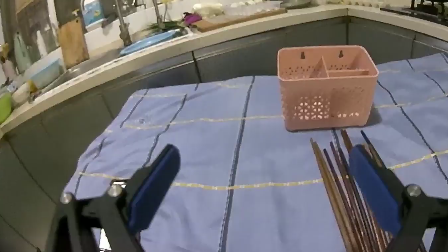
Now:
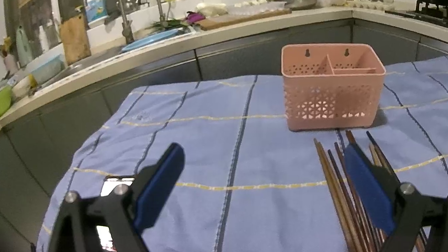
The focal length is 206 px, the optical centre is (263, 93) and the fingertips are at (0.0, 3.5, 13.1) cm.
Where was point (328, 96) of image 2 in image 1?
[323, 97]
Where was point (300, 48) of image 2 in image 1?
[296, 50]
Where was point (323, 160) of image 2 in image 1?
[319, 158]
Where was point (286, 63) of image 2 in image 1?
[282, 66]
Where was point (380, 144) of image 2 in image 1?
[374, 143]
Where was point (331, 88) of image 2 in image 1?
[326, 90]
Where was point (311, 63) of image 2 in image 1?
[306, 65]
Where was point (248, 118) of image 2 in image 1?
[247, 119]
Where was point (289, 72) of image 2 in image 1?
[285, 75]
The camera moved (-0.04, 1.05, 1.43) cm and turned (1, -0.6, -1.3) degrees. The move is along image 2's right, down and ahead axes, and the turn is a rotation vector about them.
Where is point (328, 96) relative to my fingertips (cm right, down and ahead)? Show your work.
Same point in image 1: (323, 97)
Lens distortion: small
Without the rotation = (323, 97) rotated by (-1, 0.6, 1.3) degrees = (325, 102)
Shift in y = 102 - 96 = 6 px, too small to triangulate
Depth by eye: about 29.6 cm
Right of the camera: about 9.6 cm
Down from the camera: about 0.5 cm
From the fingertips = (right, down, depth) - fingertips = (9.6, 0.5, 29.6) - (0.0, 3.5, 13.1) = (9.6, -3.0, 16.5) cm
Between the fingers? no
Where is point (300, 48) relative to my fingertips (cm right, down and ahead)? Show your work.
Same point in image 1: (296, 50)
Lens distortion: small
Without the rotation = (296, 50) rotated by (-1, 0.6, 1.3) degrees = (299, 54)
Shift in y = 54 - 48 = 6 px, too small to triangulate
Depth by eye: about 35.6 cm
Right of the camera: about 6.6 cm
Down from the camera: about -8.0 cm
From the fingertips = (right, down, depth) - fingertips = (6.6, -8.0, 35.6) - (0.0, 3.5, 13.1) = (6.6, -11.5, 22.5) cm
Between the fingers? no
